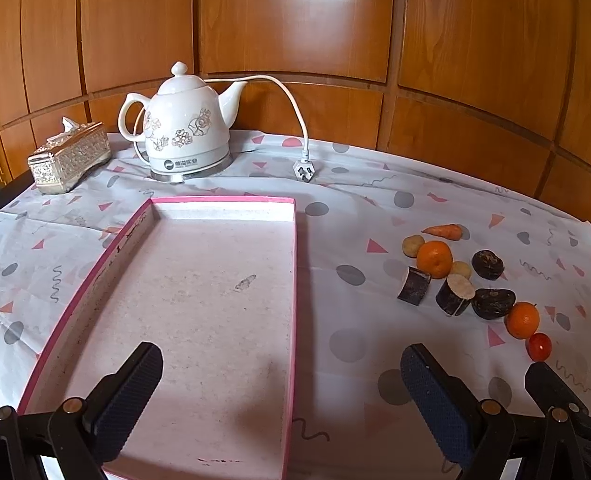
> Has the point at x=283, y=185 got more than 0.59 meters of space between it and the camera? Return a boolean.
False
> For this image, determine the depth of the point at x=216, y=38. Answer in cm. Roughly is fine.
45
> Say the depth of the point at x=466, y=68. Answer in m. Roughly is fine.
0.38
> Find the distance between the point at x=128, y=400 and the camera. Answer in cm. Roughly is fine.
7
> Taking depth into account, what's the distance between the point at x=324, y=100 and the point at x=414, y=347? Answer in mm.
497
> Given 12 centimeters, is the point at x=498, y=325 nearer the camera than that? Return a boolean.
False
